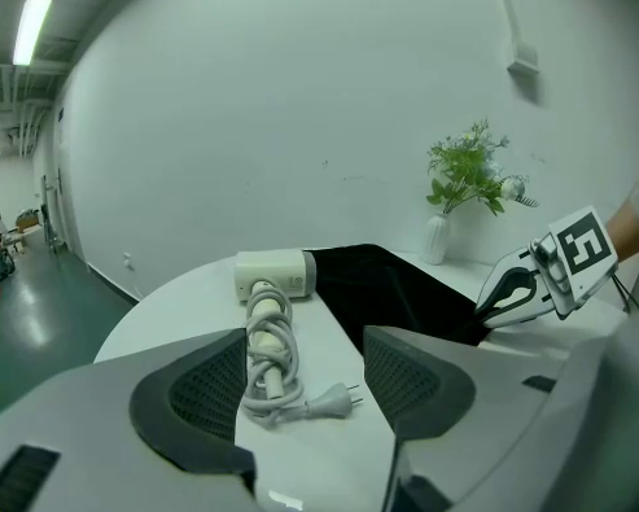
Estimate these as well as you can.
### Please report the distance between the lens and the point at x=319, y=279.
35.0 cm

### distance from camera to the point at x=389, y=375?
7.6 cm

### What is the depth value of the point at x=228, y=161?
55.6 cm

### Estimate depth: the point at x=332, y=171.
49.6 cm

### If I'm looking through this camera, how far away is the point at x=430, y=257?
45.3 cm

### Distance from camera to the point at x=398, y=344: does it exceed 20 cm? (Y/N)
N

